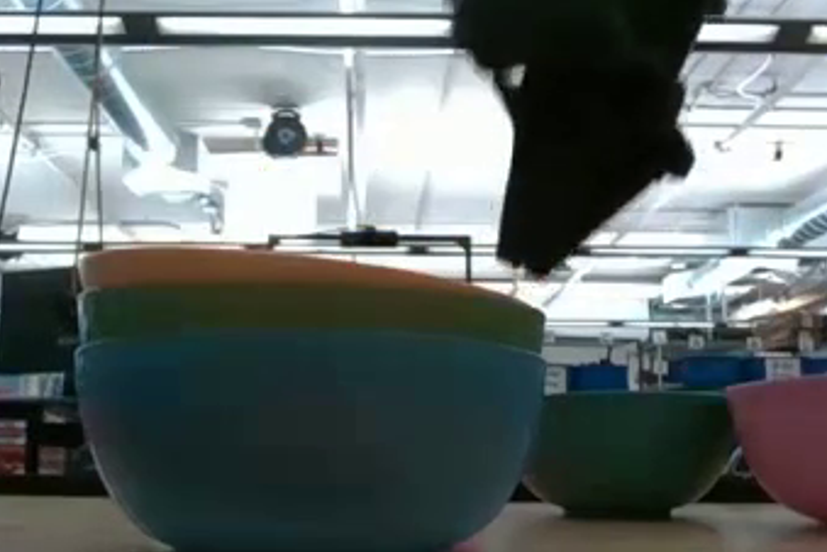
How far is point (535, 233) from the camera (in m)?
0.35
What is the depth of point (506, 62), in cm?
40.7
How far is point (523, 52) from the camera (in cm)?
39.2
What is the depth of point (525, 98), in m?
0.34
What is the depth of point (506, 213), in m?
0.36
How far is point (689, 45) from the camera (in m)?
0.34
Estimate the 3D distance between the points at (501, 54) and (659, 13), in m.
0.09
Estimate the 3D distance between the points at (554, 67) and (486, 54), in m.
0.09
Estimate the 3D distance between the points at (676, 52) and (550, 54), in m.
0.07
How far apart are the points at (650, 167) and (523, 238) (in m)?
0.07
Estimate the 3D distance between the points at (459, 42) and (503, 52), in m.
0.02
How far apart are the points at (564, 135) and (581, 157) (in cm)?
1.6
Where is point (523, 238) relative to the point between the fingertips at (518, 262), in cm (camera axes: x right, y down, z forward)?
-0.2, -0.7, -2.3
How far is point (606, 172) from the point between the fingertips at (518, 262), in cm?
6.0
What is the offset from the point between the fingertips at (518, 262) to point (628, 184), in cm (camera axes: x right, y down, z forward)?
5.1, -3.6, -0.5
